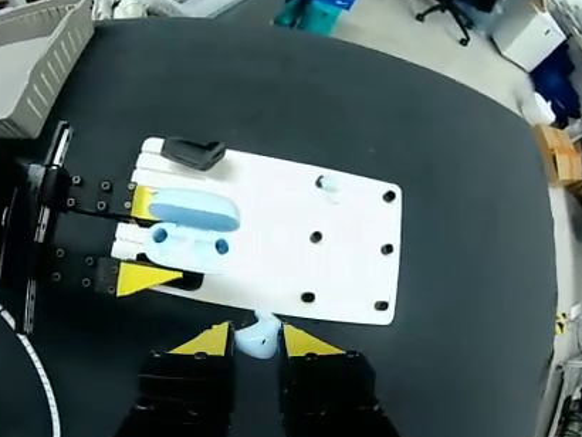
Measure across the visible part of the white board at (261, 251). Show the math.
Real size ≈ 15.6 cm
Endpoints: (252, 308), (277, 160)
Apparent size = √((277 - 252)² + (308 - 160)²) = 150 px
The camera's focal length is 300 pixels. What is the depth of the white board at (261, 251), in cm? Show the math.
Depth = focal length × real size / apparent size = 300 × 15.6 / 150 = 31.2 cm
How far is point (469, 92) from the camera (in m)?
0.400
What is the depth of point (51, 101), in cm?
32.6
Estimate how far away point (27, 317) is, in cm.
13.3
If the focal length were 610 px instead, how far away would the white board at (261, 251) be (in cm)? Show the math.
Depth = focal length × real size / apparent size = 610 × 15.6 / 150 = 63.4 cm
